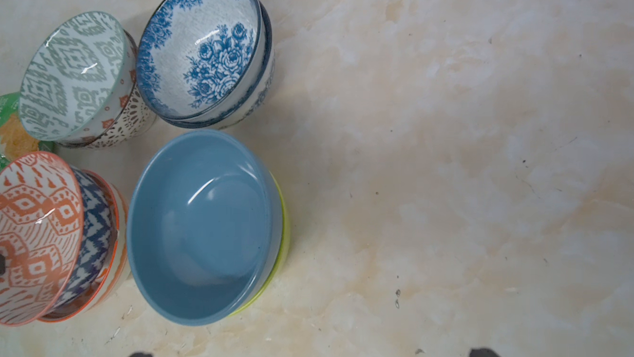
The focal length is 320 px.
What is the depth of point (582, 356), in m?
0.185
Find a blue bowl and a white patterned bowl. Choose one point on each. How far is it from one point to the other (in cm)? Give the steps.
Blue bowl: at (203, 229), depth ≈ 24.5 cm
White patterned bowl: at (77, 82), depth ≈ 30.7 cm
Gap in the image plane ≈ 18.6 cm
Depth gap = 30.7 - 24.5 = 6.2 cm
Distance = √(gap in the image plane² + depth gap²) = √(18.6² + 6.2²) = 19.6 cm
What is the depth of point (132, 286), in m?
0.293
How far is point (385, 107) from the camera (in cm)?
25.6
